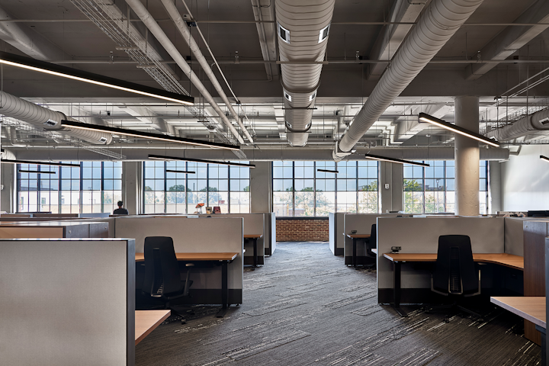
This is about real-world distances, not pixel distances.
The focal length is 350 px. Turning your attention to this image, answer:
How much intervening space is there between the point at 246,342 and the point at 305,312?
1.24 meters

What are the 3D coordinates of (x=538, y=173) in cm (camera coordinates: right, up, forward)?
(892, 32, 1195)

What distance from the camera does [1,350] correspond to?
185 cm

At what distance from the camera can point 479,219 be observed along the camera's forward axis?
505 cm

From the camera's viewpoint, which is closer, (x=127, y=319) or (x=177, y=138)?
(x=127, y=319)

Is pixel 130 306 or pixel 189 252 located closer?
pixel 130 306

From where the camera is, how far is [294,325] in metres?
4.19

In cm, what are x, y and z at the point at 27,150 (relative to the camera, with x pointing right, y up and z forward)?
(-829, 109, 1190)

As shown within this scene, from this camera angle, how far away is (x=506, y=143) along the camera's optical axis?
31.9 feet

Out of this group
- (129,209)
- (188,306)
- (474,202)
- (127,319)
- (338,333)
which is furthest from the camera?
(129,209)

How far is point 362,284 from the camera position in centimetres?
631

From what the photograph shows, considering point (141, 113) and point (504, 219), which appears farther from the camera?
point (141, 113)

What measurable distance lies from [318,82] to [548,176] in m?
10.9

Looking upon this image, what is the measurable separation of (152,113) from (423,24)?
835 centimetres

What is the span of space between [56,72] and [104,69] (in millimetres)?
4215

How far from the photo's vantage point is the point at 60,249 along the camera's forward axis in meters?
1.86

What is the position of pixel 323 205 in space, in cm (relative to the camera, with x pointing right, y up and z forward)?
(199, -91, 1433)

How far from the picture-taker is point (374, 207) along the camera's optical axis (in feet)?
46.8

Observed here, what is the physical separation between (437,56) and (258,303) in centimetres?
505

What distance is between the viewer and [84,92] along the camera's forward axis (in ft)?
21.6

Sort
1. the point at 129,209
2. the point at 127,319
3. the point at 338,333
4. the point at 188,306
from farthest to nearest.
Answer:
the point at 129,209 → the point at 188,306 → the point at 338,333 → the point at 127,319

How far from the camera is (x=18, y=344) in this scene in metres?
1.86

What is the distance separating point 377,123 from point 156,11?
8.42 metres
